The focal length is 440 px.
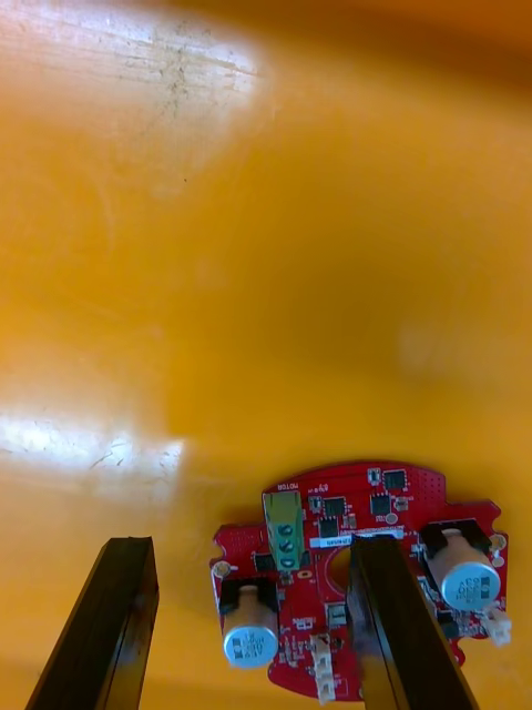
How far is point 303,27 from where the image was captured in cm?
8.5

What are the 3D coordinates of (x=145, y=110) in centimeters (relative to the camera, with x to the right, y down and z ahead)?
(-2.3, -4.9, 9.1)

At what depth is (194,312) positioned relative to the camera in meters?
0.11

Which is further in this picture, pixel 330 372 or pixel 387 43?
pixel 330 372

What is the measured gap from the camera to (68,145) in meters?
0.09

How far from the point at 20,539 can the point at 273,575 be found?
8.2 centimetres

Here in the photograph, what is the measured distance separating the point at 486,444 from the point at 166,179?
0.11 m

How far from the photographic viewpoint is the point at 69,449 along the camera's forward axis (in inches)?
4.92

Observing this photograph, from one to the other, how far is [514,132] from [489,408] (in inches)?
2.74

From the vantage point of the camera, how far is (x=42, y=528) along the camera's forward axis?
0.14 meters

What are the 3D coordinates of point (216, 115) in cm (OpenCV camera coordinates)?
(-0.8, -4.8, 9.2)

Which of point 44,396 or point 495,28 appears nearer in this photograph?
point 495,28

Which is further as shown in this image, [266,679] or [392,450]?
[266,679]

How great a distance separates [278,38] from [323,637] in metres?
0.17

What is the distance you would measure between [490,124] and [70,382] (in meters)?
0.12

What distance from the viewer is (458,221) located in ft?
0.33

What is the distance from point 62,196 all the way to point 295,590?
0.425 ft

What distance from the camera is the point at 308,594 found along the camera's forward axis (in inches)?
5.34

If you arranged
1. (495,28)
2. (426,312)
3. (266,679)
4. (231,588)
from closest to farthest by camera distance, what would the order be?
(495,28), (426,312), (231,588), (266,679)

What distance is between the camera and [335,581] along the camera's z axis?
0.14 meters

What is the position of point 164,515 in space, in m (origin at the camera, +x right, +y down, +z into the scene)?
(-0.028, 0.053, 0.135)

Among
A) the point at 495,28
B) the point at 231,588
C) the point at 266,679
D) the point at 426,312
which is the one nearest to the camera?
the point at 495,28

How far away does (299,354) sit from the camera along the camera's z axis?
113mm
